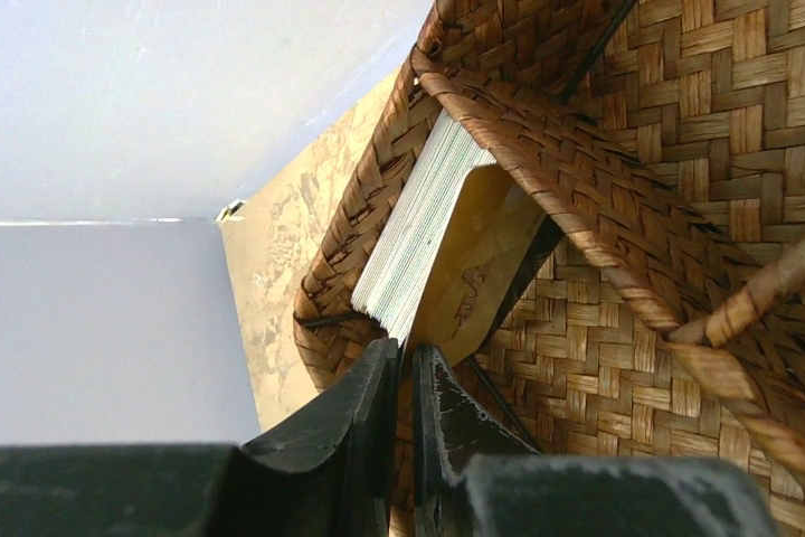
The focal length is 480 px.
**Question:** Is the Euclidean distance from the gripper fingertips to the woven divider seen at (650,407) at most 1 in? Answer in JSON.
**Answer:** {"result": false}

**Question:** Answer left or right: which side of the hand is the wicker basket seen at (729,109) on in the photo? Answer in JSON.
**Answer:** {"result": "right"}

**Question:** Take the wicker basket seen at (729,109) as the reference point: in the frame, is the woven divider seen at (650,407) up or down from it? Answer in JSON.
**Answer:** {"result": "down"}

